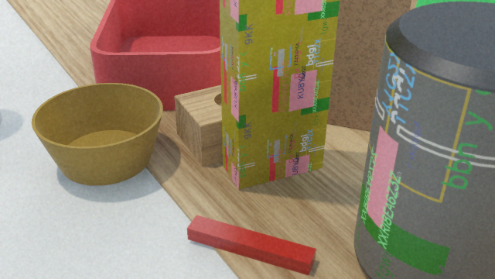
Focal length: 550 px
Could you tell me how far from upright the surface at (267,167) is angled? 0 deg
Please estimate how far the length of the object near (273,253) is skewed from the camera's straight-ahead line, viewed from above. 69 deg
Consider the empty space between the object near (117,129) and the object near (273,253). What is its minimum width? 5.0 cm
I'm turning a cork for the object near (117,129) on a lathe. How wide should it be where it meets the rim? 6.7 cm
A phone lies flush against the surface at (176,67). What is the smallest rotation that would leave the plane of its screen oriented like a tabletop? 90 deg
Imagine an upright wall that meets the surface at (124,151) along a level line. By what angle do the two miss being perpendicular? 73 deg
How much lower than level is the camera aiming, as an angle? 33 deg
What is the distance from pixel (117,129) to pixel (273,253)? 14.1 cm
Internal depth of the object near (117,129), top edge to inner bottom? 2.7 cm
